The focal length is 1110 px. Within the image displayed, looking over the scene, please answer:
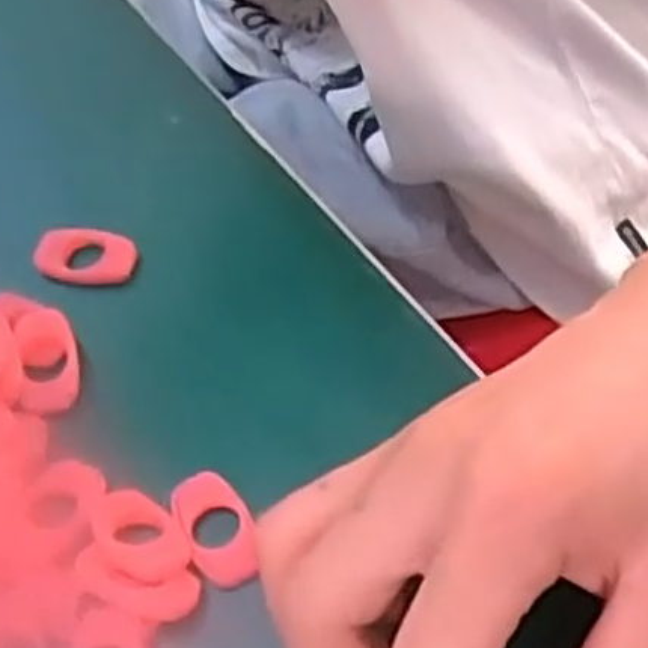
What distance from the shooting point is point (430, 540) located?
241 millimetres

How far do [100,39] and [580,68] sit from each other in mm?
204

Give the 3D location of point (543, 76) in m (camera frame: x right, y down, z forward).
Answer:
(0.090, -0.102, 0.456)

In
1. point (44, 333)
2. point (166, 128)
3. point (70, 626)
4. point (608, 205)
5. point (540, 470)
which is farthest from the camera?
point (608, 205)

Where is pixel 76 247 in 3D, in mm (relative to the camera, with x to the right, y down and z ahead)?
(-81, -25, 365)

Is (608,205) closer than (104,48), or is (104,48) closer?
(104,48)

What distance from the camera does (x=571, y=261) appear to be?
19.64 inches

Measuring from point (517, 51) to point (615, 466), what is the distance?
254 mm

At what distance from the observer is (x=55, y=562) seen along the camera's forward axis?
29.4 centimetres

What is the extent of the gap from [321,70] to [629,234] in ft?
0.542

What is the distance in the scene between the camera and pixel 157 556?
0.956 feet

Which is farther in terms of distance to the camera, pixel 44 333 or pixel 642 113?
pixel 642 113

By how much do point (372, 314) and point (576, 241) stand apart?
0.586 feet

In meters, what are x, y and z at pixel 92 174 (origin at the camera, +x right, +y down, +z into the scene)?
(-0.086, -0.056, 0.412)

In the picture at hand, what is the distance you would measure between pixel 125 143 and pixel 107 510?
0.523 feet

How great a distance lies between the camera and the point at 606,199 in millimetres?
500

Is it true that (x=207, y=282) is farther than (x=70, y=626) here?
Yes

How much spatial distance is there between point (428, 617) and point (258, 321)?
0.486 feet

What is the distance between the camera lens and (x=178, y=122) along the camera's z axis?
0.399m

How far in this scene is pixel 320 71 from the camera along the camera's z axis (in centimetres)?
51.4

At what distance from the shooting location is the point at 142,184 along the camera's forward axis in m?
0.400

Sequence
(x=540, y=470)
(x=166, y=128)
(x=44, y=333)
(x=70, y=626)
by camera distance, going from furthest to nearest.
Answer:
1. (x=166, y=128)
2. (x=44, y=333)
3. (x=70, y=626)
4. (x=540, y=470)

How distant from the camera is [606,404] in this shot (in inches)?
9.41
